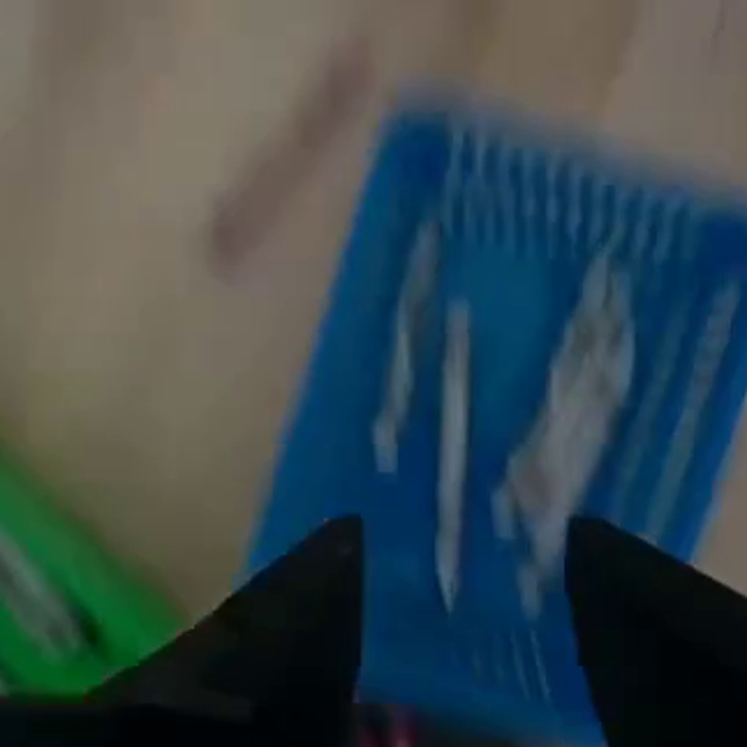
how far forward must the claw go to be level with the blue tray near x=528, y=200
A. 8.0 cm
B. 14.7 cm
B.

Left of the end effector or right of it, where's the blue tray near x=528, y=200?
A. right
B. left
A.

